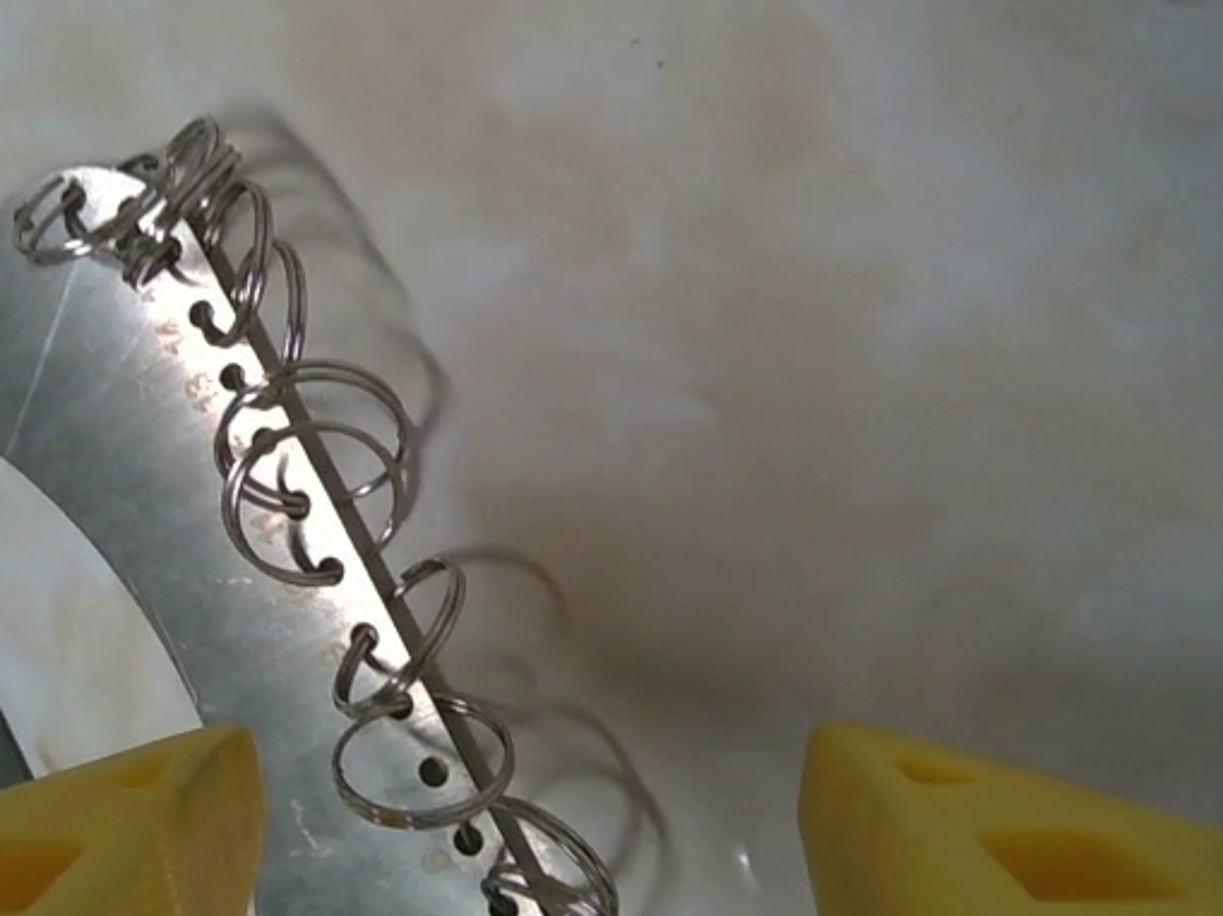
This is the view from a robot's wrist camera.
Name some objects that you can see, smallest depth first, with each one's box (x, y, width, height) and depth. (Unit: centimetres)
- silver metal ring: [332, 695, 185, 137], 12.6 cm
- silver metal ring: [334, 558, 132, 161], 12.8 cm
- silver metal ring: [274, 240, 34, 128], 13.1 cm
- silver metal ring: [199, 178, 75, 168], 13.2 cm
- silver metal ring: [221, 418, 185, 169], 13.3 cm
- silver metal ring: [12, 173, 84, 91], 13.7 cm

